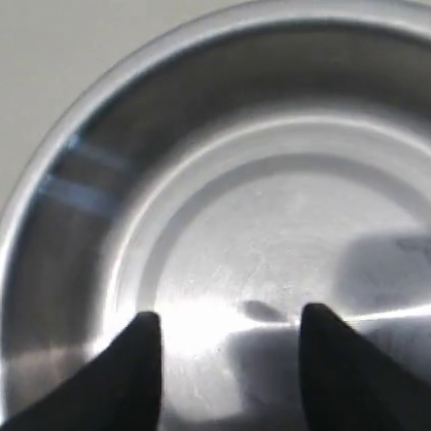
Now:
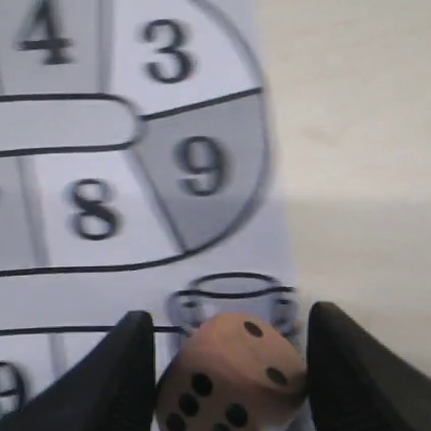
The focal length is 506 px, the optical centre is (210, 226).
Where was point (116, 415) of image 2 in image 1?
on the gripper
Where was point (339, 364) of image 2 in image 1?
on the gripper
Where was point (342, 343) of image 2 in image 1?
on the gripper
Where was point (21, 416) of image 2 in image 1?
on the gripper
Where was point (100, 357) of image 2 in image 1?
on the gripper
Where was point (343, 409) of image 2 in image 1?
on the gripper
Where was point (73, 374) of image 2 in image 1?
on the gripper
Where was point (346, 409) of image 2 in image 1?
on the gripper
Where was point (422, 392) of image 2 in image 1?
on the gripper
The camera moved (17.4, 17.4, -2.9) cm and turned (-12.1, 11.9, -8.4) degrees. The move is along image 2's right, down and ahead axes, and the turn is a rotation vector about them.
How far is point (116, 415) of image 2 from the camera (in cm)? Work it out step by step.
Same point in image 1: it moves with the camera, so can't triangulate
Depth ≈ 8.1 cm
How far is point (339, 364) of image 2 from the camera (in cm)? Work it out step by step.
Same point in image 1: it moves with the camera, so can't triangulate
Depth ≈ 9.2 cm
